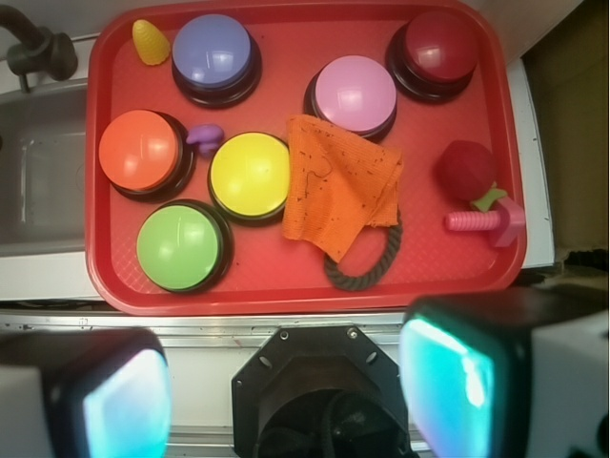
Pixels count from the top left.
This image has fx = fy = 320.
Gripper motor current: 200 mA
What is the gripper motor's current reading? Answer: 200 mA
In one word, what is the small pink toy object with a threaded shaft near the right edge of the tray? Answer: Bolt
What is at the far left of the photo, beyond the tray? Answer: There is a grey sink with a dark tap at the far left.
Q: distance between the red tray at column 287, row 287 and the orange button at column 139, row 152 (centimeters)? Answer: 17.5 cm.
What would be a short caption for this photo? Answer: Colourful buttons and toys on a tray
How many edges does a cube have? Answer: Twelve edges
